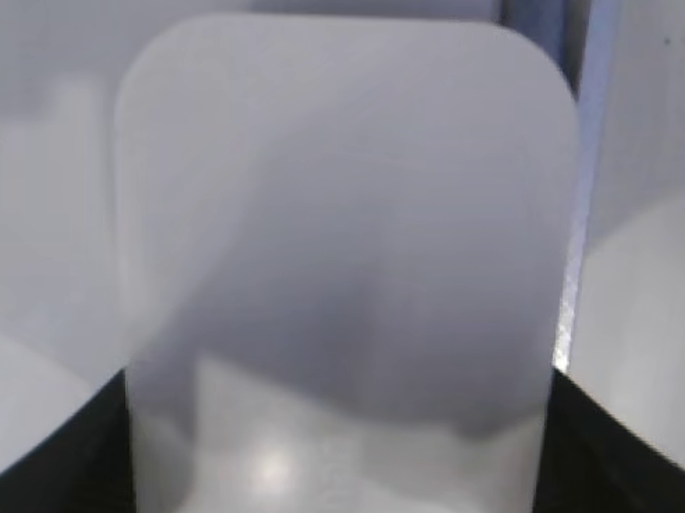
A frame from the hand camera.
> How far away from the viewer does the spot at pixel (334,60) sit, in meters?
0.09 meters
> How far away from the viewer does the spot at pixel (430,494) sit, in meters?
0.10 meters
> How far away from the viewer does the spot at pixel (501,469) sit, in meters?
0.10 meters
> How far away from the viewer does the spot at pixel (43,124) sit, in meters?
0.12 meters
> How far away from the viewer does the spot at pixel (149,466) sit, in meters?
0.10 meters
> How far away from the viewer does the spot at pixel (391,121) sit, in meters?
0.09 meters
